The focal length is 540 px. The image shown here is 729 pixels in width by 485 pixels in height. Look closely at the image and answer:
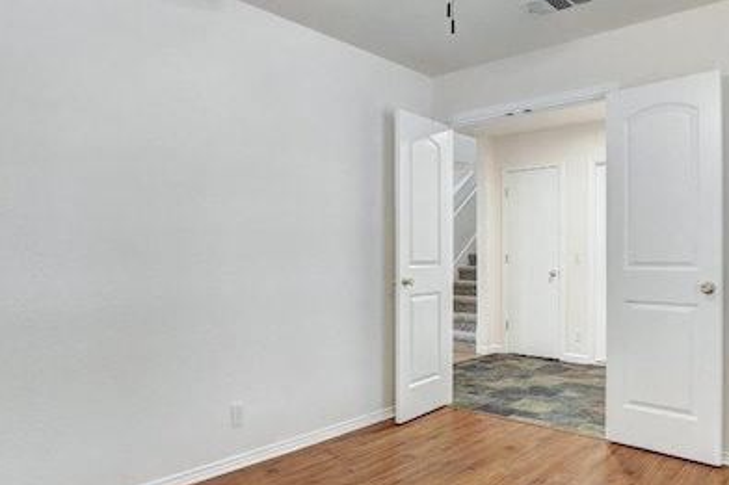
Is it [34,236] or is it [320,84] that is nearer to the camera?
[34,236]

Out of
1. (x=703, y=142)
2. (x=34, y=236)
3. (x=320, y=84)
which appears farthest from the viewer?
(x=320, y=84)

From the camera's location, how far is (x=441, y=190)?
13.1 feet

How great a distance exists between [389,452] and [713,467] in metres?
1.76

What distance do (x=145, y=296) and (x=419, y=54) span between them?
2.43 meters

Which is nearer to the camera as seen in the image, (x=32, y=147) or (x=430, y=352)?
(x=32, y=147)

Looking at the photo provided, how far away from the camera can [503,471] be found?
2761mm

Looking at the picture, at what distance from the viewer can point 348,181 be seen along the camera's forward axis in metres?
3.58

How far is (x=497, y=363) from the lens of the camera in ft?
18.3

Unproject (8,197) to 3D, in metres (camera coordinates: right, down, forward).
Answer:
(-1.43, -0.17, 2.24)

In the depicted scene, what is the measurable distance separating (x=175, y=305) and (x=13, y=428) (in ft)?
2.71

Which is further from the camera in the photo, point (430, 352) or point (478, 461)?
point (430, 352)

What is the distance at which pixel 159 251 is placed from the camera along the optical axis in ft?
8.71

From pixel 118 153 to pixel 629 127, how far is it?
9.15ft

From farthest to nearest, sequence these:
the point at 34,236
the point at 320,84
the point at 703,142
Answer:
the point at 320,84, the point at 703,142, the point at 34,236

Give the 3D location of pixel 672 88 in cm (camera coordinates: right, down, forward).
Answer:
(173, -86, 300)

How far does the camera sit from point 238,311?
296 centimetres

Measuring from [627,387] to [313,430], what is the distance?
192 centimetres

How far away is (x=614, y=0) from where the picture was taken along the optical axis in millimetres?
2940

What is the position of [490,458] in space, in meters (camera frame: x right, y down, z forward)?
(0.71, 1.22, 2.94)

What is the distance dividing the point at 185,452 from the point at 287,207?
1.44m

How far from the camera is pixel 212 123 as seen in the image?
9.51ft

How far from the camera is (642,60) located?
3.22 meters
